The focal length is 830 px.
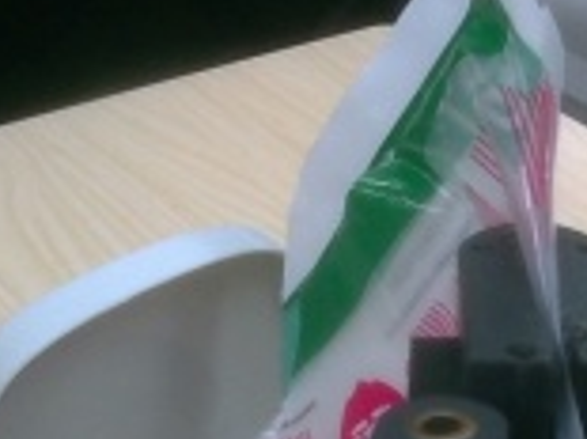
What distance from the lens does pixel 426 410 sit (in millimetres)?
71

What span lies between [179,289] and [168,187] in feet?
1.087

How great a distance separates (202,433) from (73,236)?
280 millimetres

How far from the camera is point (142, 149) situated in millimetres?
515

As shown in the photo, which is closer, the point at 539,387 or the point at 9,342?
the point at 539,387

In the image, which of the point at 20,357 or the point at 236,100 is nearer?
the point at 20,357

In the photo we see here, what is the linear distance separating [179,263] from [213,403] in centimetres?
4.2

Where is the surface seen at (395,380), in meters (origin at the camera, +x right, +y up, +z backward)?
(0.017, -0.027, -0.135)

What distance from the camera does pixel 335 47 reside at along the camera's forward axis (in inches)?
24.69

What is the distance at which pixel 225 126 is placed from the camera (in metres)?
0.537

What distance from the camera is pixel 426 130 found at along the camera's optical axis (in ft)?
0.420

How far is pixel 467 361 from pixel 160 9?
969mm

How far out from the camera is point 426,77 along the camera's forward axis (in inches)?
5.03

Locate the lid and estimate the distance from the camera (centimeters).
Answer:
(130, 414), 16.9 centimeters

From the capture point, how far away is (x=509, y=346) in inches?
3.15

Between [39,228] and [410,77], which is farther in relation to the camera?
[39,228]

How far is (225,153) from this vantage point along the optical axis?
51.1 cm

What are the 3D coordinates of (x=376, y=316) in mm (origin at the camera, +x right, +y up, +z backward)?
(14, -16, -136)

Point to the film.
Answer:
[558, 406]
